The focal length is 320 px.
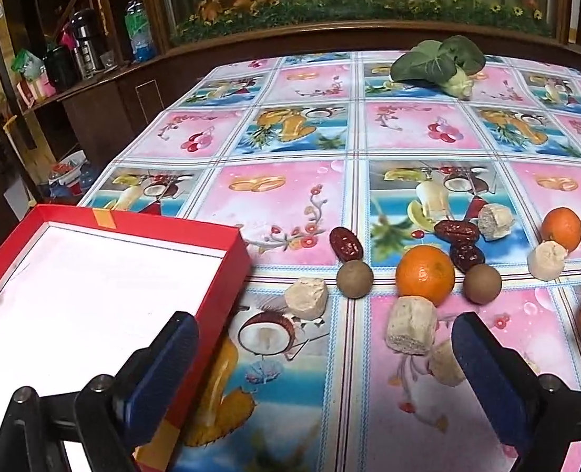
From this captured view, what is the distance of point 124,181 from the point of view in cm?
35.6

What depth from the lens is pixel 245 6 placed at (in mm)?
1074

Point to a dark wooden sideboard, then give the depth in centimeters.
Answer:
(128, 99), 124.2 centimeters

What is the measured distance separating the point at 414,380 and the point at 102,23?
1.700 meters

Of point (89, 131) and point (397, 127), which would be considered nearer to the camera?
point (397, 127)

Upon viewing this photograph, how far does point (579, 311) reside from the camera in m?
0.133

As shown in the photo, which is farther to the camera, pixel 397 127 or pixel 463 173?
pixel 397 127

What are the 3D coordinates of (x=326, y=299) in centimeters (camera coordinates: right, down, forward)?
(2.1, 3.8, 18.8)

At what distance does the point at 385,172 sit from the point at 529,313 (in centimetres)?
16.0

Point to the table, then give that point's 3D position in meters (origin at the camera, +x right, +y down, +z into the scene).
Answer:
(307, 203), at (0.013, -0.026, 0.257)

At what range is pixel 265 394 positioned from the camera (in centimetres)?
16.3

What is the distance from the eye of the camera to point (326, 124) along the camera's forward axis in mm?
334

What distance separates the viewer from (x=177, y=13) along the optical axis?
1.124 m

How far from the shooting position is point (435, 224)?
0.687 ft

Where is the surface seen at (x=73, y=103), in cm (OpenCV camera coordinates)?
(-108.5, -62.4, 123.3)

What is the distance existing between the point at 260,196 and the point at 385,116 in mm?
162

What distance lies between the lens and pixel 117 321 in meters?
0.204

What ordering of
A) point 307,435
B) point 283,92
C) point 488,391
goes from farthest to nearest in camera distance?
point 283,92 → point 307,435 → point 488,391

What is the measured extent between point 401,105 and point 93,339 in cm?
37.3

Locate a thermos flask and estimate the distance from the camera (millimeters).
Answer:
[84, 43], 1228 millimeters
